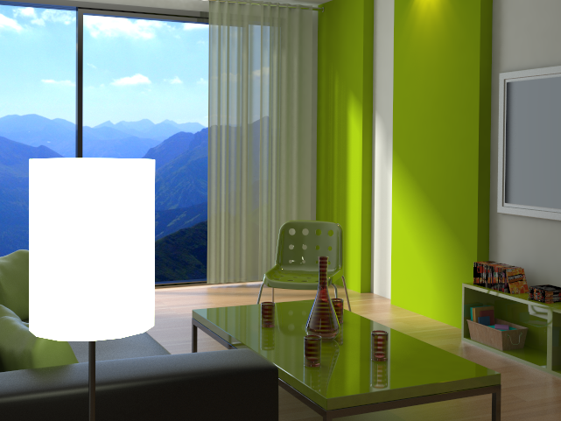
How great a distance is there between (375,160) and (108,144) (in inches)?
281

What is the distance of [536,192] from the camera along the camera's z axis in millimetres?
4826

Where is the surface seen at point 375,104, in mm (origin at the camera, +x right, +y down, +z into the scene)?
(818, -917, 6658)

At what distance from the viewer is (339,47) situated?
7.01 meters

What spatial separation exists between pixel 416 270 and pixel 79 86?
3.21 meters

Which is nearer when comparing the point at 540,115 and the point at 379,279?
the point at 540,115

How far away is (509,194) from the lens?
5.05 meters

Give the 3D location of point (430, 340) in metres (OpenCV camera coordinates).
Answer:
(0.99, 0.86, 5.15)

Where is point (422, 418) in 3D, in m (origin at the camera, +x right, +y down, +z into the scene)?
(0.67, 0.98, 3.70)

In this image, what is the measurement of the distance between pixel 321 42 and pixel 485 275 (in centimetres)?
323

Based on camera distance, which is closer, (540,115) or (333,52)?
(540,115)

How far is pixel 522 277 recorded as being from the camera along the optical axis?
483 centimetres

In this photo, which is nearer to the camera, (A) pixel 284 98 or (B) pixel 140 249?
(B) pixel 140 249

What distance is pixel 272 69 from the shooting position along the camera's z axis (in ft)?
23.4

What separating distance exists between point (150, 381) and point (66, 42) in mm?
11163

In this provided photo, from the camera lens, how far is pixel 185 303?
20.8ft

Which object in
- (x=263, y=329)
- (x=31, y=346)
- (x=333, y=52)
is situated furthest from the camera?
(x=333, y=52)

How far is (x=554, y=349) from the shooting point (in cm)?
441

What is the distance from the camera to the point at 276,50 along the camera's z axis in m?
7.10

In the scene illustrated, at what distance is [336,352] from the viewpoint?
3.55 meters

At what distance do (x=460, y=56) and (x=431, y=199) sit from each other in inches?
42.6

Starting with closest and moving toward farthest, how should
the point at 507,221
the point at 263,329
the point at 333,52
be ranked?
1. the point at 263,329
2. the point at 507,221
3. the point at 333,52

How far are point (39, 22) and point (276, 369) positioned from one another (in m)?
11.2
